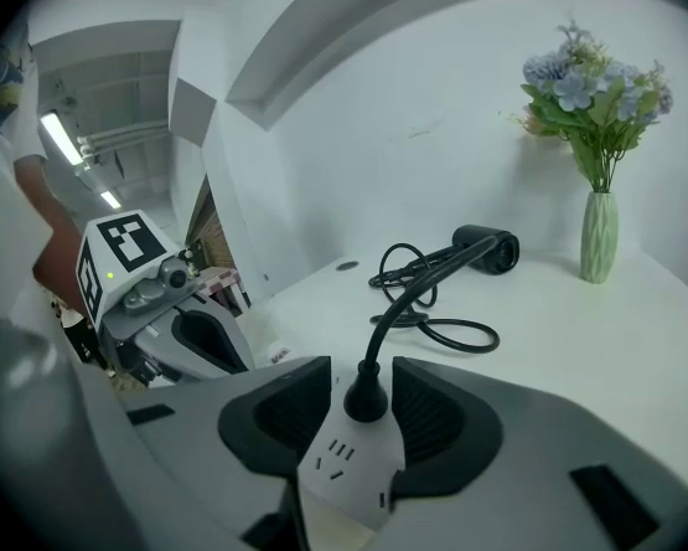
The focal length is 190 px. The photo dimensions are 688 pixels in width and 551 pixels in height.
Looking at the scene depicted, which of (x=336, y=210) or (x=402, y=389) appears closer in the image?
(x=402, y=389)

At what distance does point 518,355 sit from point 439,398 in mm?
143

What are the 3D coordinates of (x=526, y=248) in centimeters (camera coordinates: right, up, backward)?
(37.9, 5.2, -28.4)

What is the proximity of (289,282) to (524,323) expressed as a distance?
0.780m

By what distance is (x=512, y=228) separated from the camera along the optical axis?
293mm

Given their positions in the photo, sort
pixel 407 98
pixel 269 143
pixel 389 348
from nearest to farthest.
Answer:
pixel 389 348 → pixel 407 98 → pixel 269 143

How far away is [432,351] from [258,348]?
0.250 meters

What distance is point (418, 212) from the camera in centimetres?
42.4

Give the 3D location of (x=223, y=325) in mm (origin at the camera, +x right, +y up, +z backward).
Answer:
(-122, -51, -173)

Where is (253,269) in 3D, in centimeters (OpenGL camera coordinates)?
(-39.7, 2.2, -79.0)

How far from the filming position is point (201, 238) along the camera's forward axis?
253.5 centimetres

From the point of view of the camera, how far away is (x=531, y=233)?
0.268m

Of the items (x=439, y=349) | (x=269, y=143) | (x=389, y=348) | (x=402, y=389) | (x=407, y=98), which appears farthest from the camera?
(x=269, y=143)

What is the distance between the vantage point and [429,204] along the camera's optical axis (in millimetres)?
396

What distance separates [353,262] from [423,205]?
25.3cm

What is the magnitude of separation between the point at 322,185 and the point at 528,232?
594mm

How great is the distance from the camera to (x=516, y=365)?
0.119 meters

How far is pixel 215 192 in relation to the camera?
32.56 inches

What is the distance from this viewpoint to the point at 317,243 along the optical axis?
73.2 cm

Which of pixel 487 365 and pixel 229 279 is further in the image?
pixel 229 279

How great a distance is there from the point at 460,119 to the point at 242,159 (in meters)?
0.735

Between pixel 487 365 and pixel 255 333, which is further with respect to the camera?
pixel 255 333

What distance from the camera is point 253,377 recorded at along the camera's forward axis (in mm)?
68
